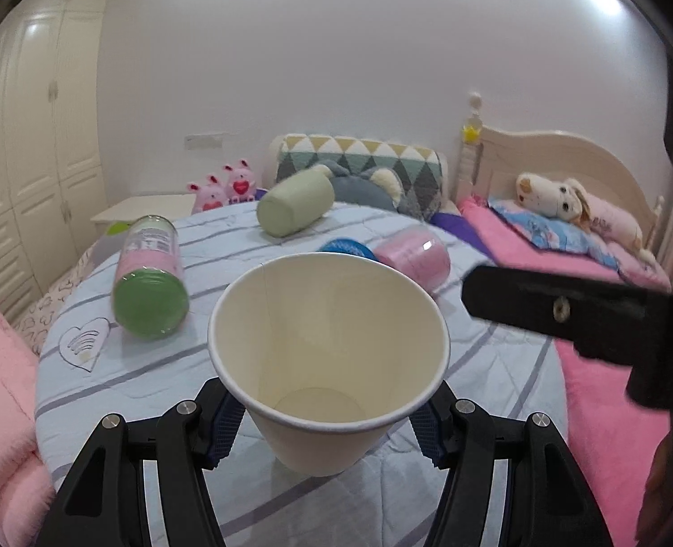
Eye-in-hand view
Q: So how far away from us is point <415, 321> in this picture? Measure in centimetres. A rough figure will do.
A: Maybe 9 centimetres.
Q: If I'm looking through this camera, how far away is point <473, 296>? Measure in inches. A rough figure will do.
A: 3 inches from the camera.
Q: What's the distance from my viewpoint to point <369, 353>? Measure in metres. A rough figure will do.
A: About 0.12 metres from the camera.
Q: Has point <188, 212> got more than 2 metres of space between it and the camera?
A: no
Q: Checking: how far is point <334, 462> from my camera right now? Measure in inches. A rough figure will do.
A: It's about 3 inches away.
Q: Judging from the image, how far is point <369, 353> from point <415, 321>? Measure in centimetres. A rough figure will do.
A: Best guess: 3 centimetres.
